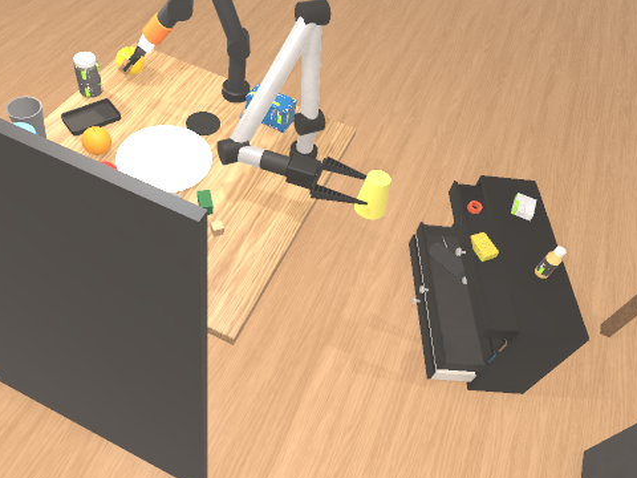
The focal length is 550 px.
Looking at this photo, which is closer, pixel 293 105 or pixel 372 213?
pixel 372 213

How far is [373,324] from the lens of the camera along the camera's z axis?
2098 mm

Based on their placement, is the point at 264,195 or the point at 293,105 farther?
the point at 293,105

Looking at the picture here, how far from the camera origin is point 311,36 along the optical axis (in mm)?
1228

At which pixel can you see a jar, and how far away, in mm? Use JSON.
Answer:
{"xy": [88, 75], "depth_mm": 1432}

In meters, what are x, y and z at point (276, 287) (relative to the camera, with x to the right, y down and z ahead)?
(-0.163, 0.188, 2.125)

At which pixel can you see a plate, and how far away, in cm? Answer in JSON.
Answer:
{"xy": [165, 157], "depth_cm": 140.3}

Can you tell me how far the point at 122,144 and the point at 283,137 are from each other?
433mm

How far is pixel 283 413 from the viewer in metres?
1.836

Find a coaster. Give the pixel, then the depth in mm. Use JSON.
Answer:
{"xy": [203, 122], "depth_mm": 1502}

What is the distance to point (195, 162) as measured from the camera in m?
1.404

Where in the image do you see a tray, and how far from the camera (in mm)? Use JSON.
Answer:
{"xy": [90, 116], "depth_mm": 1451}

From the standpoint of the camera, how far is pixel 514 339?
1706 mm

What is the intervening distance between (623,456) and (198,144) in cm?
153.9

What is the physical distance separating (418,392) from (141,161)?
4.072 feet

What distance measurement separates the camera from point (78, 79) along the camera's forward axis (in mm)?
1445

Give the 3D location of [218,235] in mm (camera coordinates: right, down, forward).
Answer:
(-238, -8, 1285)

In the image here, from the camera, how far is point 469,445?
1.882 meters

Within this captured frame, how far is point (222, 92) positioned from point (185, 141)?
8.91 inches

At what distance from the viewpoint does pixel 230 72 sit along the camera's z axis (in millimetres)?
1517
